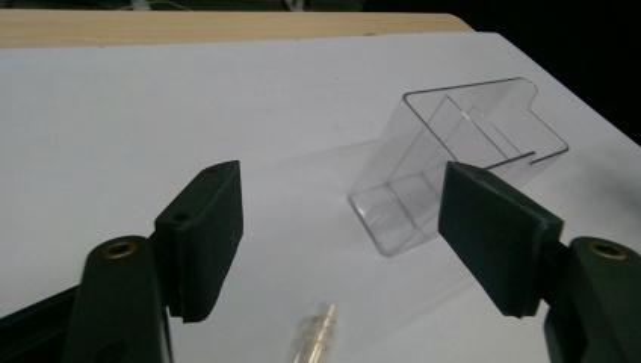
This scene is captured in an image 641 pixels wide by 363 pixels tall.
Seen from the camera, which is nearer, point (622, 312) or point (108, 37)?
point (622, 312)

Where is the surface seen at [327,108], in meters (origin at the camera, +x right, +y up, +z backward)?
(0.008, 0.072, -0.323)

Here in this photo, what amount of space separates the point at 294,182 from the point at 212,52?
17.5cm

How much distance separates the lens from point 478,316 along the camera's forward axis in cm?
22.9

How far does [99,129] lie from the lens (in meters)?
0.239

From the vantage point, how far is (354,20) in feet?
1.622

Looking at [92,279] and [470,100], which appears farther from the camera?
[470,100]

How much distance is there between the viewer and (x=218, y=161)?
250 mm

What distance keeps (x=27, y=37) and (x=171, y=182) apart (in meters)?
0.231

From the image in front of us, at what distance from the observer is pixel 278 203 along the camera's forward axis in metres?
0.242

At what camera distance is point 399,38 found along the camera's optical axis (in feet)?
1.477

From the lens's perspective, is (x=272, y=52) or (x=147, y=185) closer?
(x=147, y=185)

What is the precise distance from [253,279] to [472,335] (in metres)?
0.152

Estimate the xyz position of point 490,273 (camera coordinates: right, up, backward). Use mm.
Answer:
(44, -24, -83)

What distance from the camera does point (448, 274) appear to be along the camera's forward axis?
0.799 ft

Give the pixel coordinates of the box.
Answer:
[413, 165]

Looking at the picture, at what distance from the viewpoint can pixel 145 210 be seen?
0.211m

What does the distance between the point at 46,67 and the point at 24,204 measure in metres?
0.134
